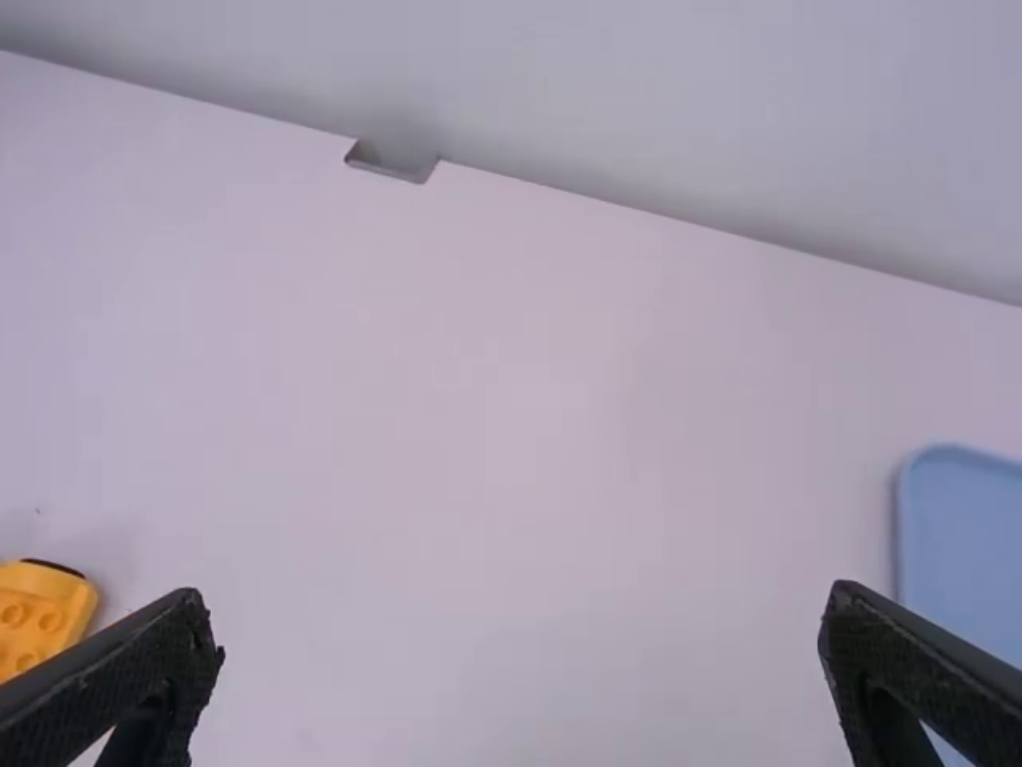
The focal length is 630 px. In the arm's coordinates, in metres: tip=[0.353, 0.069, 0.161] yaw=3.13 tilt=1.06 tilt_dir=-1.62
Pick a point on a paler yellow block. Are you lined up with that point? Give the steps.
Paler yellow block: pixel (48, 600)
Going straight down, the gripper lands at: (489, 749)
Offset right in the image ~ -0.185 m
Offset up in the image ~ 0.051 m
Image right, in the arm's axes = (cos(yaw), sin(yaw)) = (cos(3.13), sin(3.13)) = (-1.000, 0.012)
Image up, in the arm's axes = (-sin(yaw), cos(yaw)) = (-0.012, -1.000)
Move = offset right * image right + offset up * image up = -0.185 * (-1.000, 0.012) + 0.051 * (-0.012, -1.000) = (0.184, -0.053) m
New position = tip + move = (0.353, 0.069) + (0.184, -0.053) = (0.537, 0.016) m
Distance to move = sqrt(0.184**2 + (-0.053)**2) = 0.191 m
Lined up (within 0.02 m)? 0.191 >= 0.02, so no
